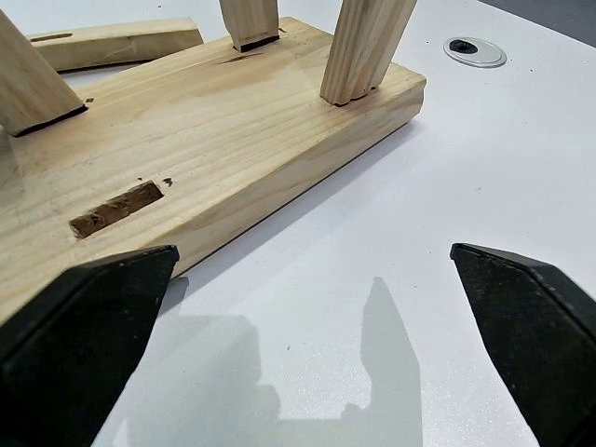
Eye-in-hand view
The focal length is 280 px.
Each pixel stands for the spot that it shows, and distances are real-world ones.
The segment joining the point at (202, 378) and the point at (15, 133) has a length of 16 centimeters.
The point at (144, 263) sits 8 centimeters from the camera.
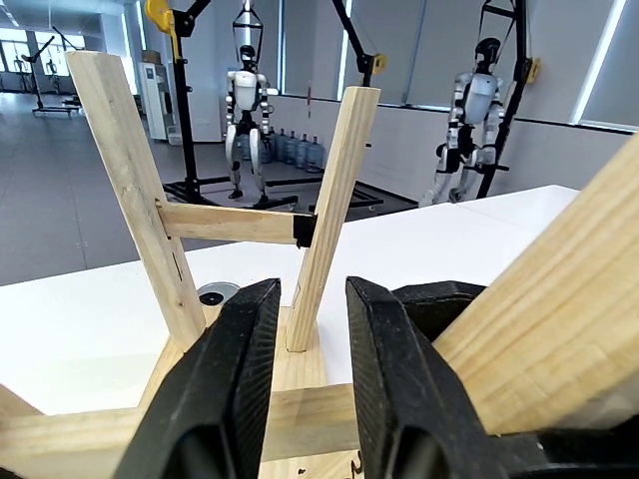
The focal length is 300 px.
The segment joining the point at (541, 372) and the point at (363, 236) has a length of 44 centimeters.
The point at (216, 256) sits 40 centimeters from the camera.
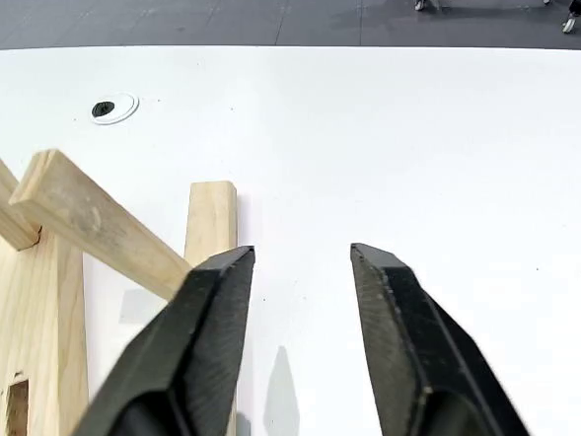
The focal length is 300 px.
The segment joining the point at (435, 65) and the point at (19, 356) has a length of 46 centimeters.
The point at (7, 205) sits 20 centimeters from the camera.
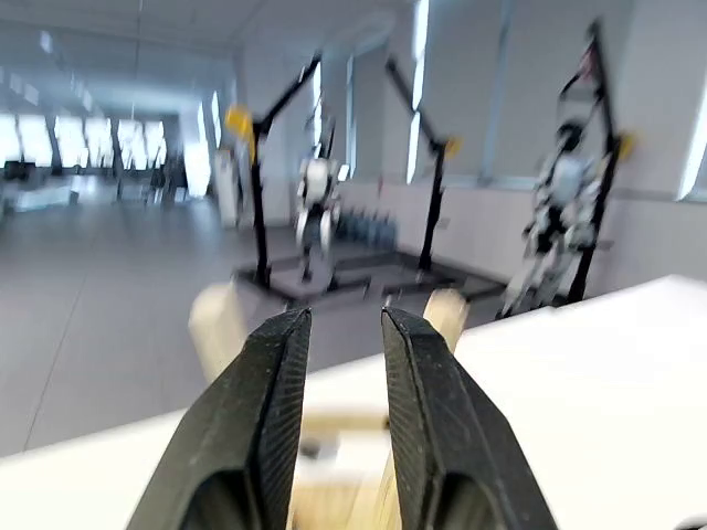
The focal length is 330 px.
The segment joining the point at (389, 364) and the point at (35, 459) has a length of 50 centimeters.
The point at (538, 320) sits 77 centimeters from the camera.
